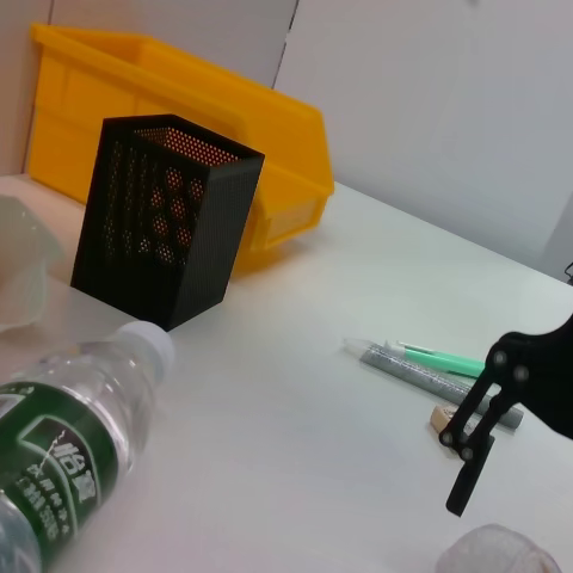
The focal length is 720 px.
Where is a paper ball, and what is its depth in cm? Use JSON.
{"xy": [501, 550], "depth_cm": 33.5}
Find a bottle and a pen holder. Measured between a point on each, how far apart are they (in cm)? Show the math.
Bottle: pixel (67, 449), depth ≈ 24.5 cm
Pen holder: pixel (162, 221), depth ≈ 42.5 cm
Offset across the image ≈ 9.5 cm
Depth offset = 42.5 - 24.5 = 18.0 cm
Distance = √(offset across the image² + depth offset²) = √(9.5² + 18.0²) = 20.4 cm
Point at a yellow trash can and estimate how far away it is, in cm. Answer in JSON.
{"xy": [265, 129], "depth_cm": 63.8}
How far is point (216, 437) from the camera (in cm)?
37.2
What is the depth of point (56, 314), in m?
0.424
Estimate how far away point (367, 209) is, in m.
0.862
